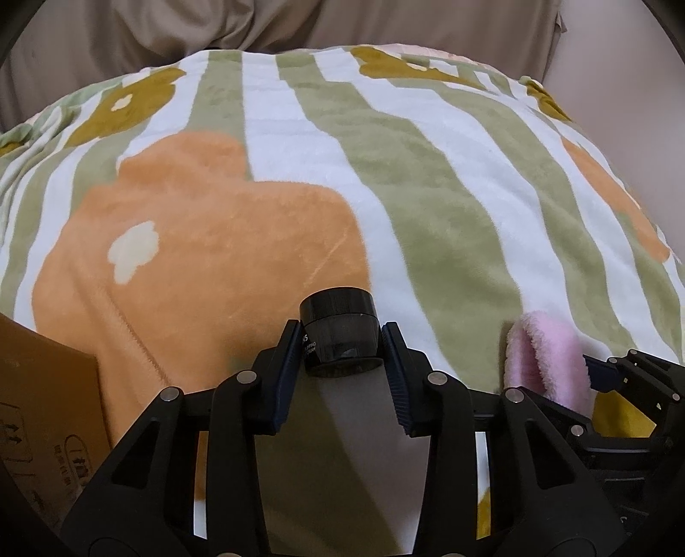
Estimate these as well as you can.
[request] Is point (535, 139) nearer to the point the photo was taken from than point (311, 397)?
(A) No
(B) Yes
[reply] (A)
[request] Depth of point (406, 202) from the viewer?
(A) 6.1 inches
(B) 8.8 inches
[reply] (A)
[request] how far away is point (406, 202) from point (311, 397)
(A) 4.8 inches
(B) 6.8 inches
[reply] (A)
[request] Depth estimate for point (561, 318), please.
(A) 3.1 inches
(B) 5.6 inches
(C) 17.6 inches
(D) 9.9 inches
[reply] (B)
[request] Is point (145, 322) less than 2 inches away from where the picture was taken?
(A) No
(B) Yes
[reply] (A)
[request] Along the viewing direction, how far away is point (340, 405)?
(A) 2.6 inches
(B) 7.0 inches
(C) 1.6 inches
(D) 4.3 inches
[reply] (D)
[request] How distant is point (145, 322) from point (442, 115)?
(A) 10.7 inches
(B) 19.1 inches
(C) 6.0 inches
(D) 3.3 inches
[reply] (A)
